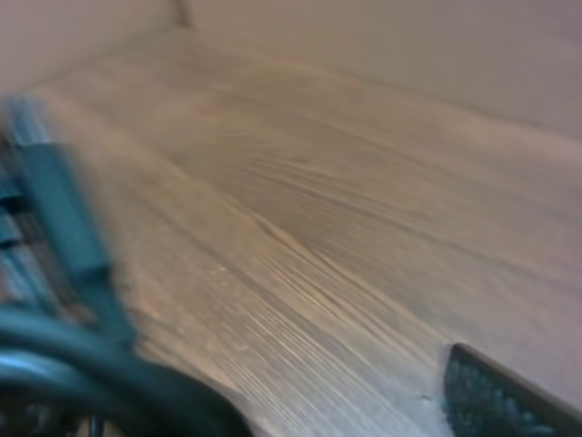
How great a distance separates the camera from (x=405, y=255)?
42.8 cm

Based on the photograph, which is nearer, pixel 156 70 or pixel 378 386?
pixel 378 386

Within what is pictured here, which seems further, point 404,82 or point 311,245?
point 404,82

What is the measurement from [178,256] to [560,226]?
1.393 ft

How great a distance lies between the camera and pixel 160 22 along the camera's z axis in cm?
99.7

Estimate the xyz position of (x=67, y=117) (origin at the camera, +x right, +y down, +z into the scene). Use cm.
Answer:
(-41.9, -18.9, 72.2)

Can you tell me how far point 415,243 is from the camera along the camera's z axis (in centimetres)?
43.8

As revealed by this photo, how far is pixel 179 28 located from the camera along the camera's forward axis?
1.01 meters

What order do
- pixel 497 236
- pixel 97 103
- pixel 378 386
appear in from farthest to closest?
pixel 97 103
pixel 497 236
pixel 378 386

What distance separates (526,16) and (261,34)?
0.51m

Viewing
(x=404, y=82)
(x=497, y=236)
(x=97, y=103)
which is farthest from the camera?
(x=97, y=103)

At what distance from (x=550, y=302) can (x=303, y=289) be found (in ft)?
0.76

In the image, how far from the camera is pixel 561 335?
0.35 metres

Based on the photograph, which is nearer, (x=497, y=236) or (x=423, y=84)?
(x=497, y=236)

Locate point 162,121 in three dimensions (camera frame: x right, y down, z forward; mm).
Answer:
(-223, -169, 678)

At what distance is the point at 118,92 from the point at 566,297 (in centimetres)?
79.5

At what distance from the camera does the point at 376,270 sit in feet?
1.37

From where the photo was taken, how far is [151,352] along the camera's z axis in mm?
372

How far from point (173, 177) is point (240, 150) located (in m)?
0.11

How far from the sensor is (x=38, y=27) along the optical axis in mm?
804

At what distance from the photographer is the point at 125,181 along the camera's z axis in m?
0.56

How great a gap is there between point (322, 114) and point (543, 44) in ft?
1.01

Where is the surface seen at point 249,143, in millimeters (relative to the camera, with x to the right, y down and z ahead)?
(-64, -115, 605)
